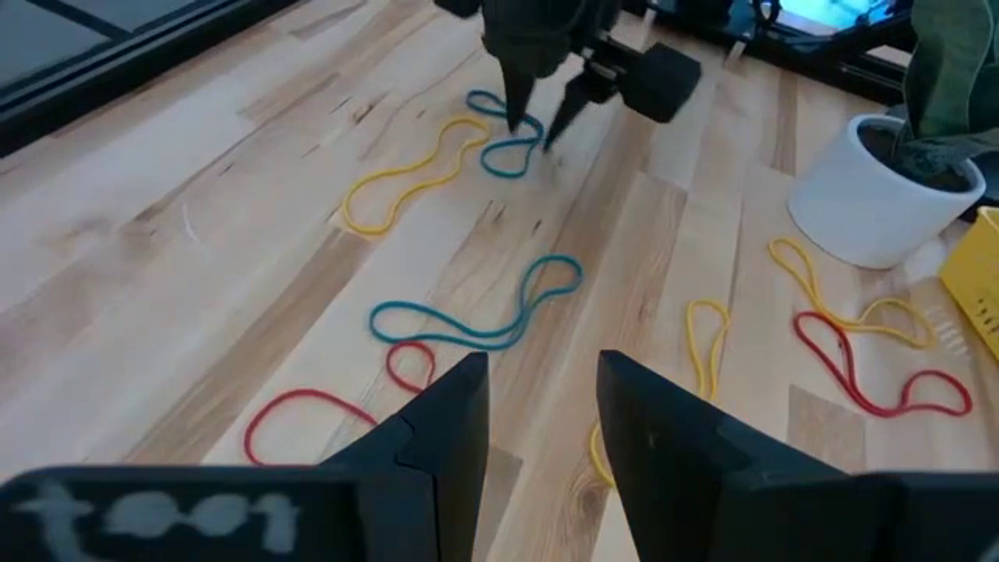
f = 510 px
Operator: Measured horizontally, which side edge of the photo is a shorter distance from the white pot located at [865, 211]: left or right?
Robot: right
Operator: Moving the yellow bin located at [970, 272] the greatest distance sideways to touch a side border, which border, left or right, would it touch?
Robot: left
